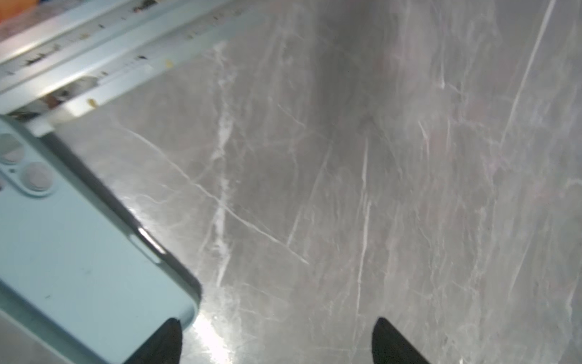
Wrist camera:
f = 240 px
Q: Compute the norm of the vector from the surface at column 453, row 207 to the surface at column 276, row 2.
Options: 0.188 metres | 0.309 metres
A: 0.188 metres
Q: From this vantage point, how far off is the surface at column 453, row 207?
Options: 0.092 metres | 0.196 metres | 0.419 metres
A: 0.196 metres
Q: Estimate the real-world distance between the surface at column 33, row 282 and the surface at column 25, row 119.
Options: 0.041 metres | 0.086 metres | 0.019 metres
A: 0.086 metres
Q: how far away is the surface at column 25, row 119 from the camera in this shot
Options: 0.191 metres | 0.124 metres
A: 0.124 metres
